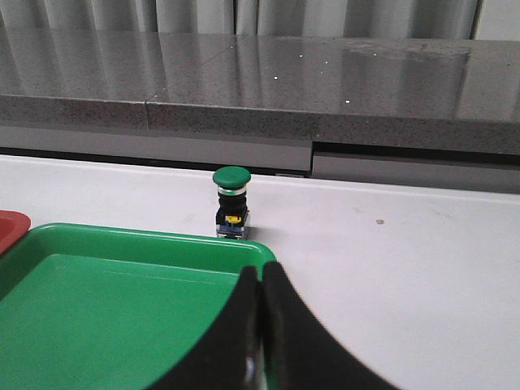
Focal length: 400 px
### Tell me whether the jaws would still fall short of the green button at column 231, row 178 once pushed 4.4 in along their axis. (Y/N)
Y

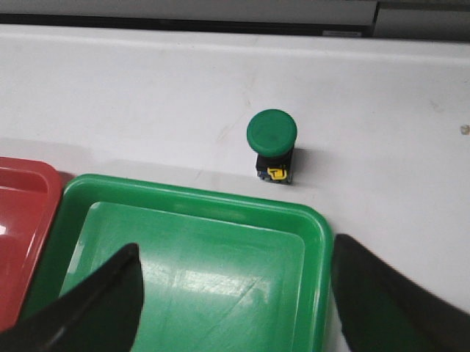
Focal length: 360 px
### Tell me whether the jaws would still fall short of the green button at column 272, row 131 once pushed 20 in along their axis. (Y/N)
N

